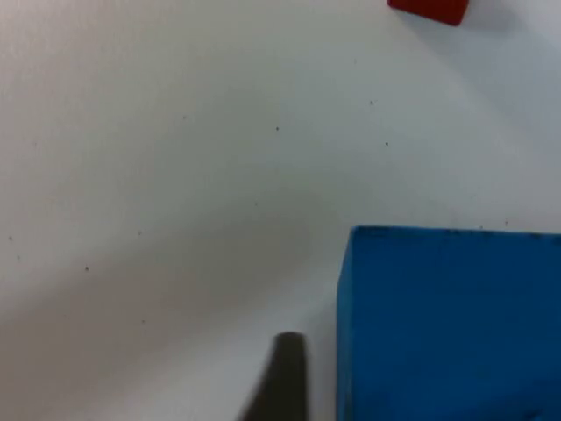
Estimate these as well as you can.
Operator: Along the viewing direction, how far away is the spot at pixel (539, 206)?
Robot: 16.9cm
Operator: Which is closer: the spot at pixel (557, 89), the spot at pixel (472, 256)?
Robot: the spot at pixel (472, 256)
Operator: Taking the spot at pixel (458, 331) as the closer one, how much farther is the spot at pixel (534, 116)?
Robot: 7.9cm
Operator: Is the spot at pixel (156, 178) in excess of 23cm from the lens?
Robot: no
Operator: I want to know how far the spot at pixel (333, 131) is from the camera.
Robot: 17.9cm
